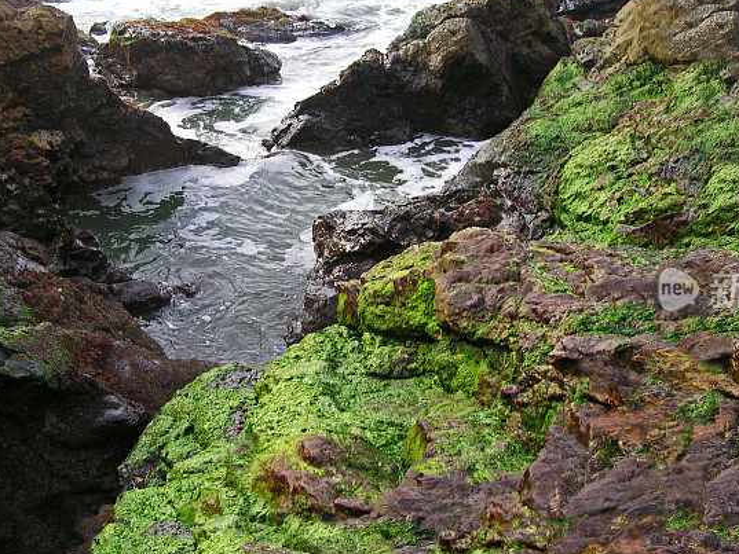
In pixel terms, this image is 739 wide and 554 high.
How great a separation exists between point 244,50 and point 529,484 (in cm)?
1639

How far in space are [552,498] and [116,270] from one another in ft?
27.8

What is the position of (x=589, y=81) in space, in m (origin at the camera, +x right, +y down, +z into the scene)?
(3.54, -3.14, 11.65)

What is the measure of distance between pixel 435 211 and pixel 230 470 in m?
5.27

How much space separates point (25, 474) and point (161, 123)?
8964 mm

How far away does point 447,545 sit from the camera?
4411 mm

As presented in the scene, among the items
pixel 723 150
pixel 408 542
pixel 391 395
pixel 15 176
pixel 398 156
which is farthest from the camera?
pixel 398 156

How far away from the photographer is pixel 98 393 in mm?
7301

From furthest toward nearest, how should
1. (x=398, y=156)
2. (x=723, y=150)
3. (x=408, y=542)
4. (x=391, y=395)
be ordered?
(x=398, y=156) > (x=723, y=150) > (x=391, y=395) > (x=408, y=542)

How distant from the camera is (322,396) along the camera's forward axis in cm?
636

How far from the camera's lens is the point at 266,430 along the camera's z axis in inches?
243

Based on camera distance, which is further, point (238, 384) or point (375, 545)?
point (238, 384)

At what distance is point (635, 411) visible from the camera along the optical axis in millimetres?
4646

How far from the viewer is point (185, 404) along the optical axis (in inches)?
289

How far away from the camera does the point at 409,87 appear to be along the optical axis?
50.0 ft

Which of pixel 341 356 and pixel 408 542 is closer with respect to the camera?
pixel 408 542

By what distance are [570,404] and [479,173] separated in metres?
7.48

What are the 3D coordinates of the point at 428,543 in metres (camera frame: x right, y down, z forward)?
(0.37, 1.67, 4.54)

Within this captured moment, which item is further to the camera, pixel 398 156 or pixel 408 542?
pixel 398 156

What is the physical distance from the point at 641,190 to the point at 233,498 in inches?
241

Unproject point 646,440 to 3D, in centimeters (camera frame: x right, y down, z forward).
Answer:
(168, 99, 435)

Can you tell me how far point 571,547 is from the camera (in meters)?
3.81

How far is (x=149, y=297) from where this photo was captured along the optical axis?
417 inches
